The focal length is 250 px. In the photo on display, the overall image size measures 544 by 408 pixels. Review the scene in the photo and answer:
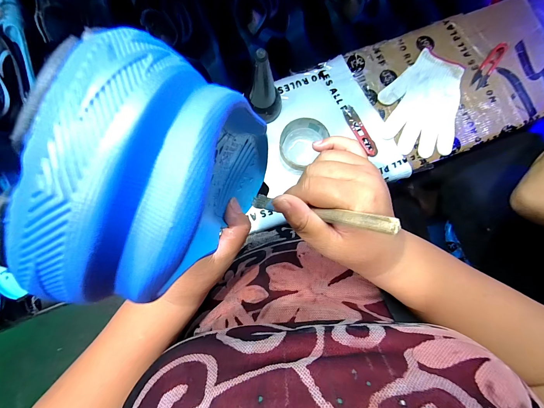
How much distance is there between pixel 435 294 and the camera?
8.35 inches

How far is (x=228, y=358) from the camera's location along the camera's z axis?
17.1 centimetres

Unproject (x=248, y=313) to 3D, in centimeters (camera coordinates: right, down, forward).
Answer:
(-2.3, 11.0, 25.1)

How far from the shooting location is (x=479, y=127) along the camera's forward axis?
0.47 meters

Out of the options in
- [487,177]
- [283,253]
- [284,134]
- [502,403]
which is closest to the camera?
[502,403]

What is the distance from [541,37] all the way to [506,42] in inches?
3.34

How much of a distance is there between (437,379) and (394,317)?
0.09 metres

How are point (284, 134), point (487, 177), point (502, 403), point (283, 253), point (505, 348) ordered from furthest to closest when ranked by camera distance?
point (487, 177)
point (284, 134)
point (283, 253)
point (505, 348)
point (502, 403)

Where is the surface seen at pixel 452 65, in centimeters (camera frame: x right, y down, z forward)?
(33.9, -25.9, 47.0)

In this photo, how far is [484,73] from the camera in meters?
0.47

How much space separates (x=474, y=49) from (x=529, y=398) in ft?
1.90

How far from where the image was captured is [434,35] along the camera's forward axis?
490mm

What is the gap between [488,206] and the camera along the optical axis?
0.58m

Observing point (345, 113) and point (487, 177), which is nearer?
point (345, 113)

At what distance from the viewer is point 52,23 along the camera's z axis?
1.741ft

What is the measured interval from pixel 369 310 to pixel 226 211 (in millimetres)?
164

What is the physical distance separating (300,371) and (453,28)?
2.146ft

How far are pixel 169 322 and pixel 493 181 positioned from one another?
706mm

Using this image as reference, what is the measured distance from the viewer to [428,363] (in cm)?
16.2

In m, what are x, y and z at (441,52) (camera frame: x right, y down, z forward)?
(0.327, -0.294, 0.485)

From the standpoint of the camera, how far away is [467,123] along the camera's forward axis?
469 mm

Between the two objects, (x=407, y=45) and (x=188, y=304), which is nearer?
(x=188, y=304)

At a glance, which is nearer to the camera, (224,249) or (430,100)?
(224,249)
